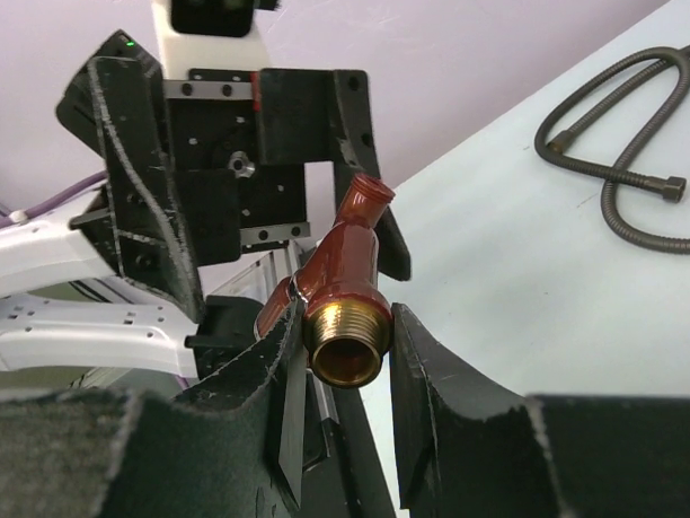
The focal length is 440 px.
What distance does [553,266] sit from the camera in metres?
0.434

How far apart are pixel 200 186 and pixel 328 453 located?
315 millimetres

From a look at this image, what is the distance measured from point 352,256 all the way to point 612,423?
0.406 ft

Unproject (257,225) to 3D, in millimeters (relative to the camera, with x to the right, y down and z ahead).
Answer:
(-51, -20, 262)

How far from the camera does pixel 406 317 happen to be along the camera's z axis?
0.408ft

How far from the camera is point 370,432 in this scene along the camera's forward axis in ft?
1.416

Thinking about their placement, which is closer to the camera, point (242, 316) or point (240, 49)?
point (240, 49)

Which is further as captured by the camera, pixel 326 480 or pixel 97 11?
pixel 97 11

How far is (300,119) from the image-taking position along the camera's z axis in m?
0.245

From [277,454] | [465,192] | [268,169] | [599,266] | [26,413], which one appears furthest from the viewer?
[465,192]

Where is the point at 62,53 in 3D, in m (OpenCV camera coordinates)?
(-0.346, -0.252, 0.544)

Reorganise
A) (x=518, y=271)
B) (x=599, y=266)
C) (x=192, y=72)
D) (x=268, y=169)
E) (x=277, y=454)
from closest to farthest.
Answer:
1. (x=277, y=454)
2. (x=192, y=72)
3. (x=268, y=169)
4. (x=599, y=266)
5. (x=518, y=271)

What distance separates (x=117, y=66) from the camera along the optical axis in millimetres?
193

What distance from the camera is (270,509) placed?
0.078 meters

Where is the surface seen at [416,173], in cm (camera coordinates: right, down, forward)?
(11.2, -13.3, 68.5)

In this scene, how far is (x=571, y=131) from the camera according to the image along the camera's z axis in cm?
52.9

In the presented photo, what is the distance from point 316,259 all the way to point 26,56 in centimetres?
57.9

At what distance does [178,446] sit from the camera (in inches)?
1.67

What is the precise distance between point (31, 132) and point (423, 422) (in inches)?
27.37

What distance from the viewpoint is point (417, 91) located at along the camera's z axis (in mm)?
664

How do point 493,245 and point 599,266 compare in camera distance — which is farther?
point 493,245

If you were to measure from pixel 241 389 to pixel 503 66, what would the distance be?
0.717 meters

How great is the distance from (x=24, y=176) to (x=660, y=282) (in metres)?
0.766
